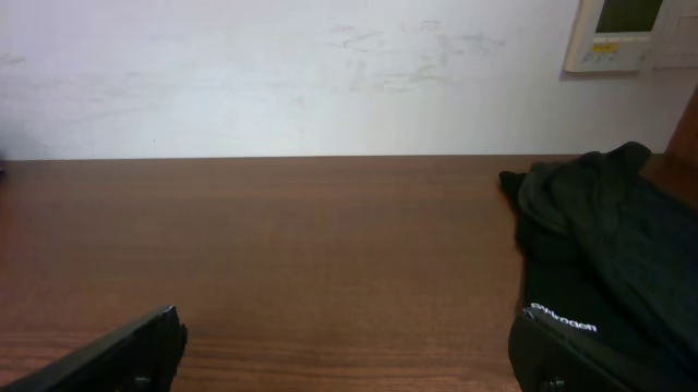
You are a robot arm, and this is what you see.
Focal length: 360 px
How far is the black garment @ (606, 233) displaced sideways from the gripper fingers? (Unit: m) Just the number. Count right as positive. 0.279
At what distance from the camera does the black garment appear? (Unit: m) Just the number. 0.376
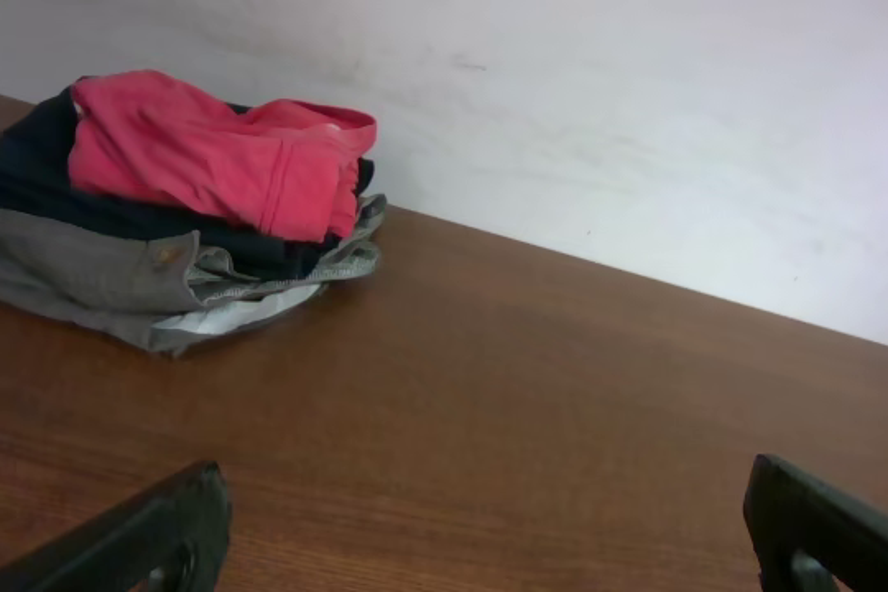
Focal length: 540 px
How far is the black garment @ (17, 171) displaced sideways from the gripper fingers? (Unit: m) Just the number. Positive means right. -0.309
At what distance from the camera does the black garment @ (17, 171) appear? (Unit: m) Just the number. 0.344
